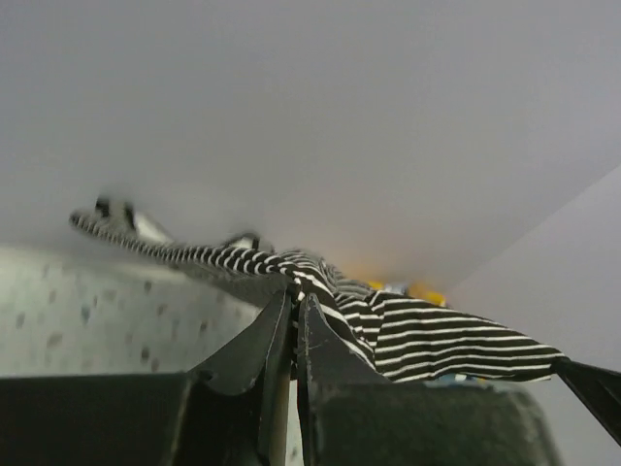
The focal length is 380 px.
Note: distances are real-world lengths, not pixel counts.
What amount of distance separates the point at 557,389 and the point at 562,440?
96 millimetres

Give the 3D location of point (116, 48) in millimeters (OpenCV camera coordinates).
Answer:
(-206, -193, 385)

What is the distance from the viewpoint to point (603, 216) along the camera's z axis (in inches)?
30.96

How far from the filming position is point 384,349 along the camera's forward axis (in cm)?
31.8

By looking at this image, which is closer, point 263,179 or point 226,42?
point 226,42

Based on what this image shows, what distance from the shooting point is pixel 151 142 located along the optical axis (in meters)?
0.471

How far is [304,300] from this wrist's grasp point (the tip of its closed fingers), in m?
0.017

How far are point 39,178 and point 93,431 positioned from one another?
21.74 inches

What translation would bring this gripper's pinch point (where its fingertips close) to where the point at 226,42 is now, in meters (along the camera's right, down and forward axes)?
(-0.090, -0.236, 0.261)

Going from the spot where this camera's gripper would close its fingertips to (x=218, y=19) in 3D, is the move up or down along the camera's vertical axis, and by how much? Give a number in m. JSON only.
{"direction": "up", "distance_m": 0.250}

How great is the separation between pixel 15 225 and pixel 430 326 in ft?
1.792

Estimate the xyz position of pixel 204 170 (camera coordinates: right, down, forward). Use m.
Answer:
(-0.156, -0.091, 0.523)

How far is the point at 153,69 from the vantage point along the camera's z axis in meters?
0.409

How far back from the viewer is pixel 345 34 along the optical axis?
1.436ft

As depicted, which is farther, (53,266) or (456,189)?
(456,189)

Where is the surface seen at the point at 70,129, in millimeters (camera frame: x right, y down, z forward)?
(-285, -123, 433)

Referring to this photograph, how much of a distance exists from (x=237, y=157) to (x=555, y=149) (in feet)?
1.904

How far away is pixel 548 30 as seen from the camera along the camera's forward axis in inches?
19.90

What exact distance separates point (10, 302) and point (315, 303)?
57.6cm

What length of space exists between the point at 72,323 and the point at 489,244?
2.768 ft

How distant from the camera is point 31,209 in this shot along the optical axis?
0.496 metres

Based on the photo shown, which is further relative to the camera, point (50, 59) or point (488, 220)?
point (488, 220)

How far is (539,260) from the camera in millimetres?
875

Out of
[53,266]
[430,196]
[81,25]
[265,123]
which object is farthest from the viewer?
[430,196]

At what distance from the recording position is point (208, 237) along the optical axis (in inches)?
24.51

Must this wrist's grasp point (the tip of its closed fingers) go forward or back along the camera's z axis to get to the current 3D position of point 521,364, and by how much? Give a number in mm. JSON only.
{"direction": "forward", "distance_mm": 204}

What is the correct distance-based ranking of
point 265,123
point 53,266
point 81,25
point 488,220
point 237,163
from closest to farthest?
point 81,25
point 265,123
point 237,163
point 53,266
point 488,220
